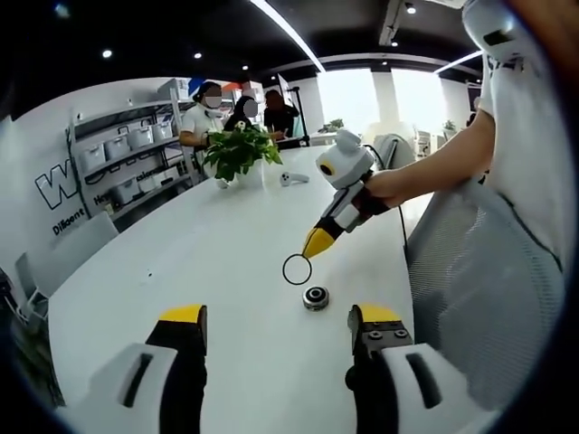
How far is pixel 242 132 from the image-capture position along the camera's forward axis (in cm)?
81.9

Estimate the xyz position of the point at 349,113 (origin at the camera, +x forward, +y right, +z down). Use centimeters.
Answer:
(458.7, 181.9, -304.9)

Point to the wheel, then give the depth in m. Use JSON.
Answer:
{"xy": [314, 297], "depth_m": 0.274}

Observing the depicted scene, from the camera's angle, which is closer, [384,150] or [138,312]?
[138,312]

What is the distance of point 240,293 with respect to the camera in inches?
12.93

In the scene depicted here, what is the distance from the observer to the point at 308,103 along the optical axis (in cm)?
485.0

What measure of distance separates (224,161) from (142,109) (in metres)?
2.036

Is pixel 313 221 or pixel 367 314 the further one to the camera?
pixel 313 221

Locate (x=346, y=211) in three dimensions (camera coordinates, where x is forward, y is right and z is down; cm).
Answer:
(24.3, 8.0, -1.3)

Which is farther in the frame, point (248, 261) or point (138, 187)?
point (138, 187)

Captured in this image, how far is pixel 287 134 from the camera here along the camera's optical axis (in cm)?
204.4

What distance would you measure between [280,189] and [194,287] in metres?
0.566

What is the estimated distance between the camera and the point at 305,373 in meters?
0.181

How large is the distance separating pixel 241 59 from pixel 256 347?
4946mm

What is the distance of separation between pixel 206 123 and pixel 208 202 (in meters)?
0.977

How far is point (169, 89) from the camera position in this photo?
1.786 meters

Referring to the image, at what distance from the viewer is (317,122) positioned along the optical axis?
16.447 ft

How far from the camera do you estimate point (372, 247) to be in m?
0.376
